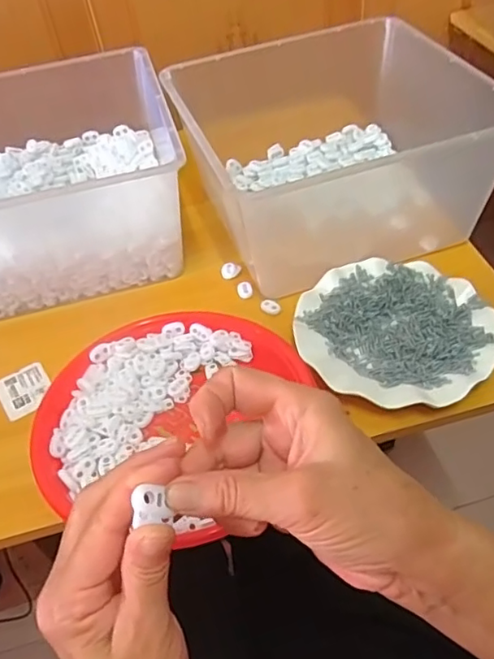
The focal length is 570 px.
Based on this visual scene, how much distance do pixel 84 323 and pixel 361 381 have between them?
1.111 ft

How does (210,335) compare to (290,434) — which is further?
(210,335)

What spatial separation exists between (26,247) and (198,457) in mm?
399

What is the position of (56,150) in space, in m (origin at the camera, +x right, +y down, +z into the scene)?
(-0.241, -0.222, 0.749)

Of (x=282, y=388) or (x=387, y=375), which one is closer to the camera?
(x=282, y=388)

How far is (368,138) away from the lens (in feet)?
2.469

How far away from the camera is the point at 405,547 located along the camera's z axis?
0.222 meters

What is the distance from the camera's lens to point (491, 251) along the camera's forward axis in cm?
133.3

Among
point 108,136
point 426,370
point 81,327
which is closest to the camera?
point 426,370

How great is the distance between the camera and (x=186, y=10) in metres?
0.935

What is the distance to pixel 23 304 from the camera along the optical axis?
2.007 ft

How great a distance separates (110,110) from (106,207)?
0.245m

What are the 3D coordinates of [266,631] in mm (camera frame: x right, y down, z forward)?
(16, 245, 437)

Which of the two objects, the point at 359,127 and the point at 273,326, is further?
the point at 359,127

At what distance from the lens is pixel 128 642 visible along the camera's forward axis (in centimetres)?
22.9

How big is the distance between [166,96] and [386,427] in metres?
0.418

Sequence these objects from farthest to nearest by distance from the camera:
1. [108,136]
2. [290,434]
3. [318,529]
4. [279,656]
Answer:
1. [108,136]
2. [279,656]
3. [290,434]
4. [318,529]

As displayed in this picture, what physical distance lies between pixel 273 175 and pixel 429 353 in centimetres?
33.2

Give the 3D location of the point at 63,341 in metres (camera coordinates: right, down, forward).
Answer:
(-0.211, 0.016, 0.660)

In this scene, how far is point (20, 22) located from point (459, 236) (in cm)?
69.9

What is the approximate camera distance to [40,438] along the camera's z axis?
47.9cm

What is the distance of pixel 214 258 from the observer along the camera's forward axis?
0.667 m

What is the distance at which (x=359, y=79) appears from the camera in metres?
0.755
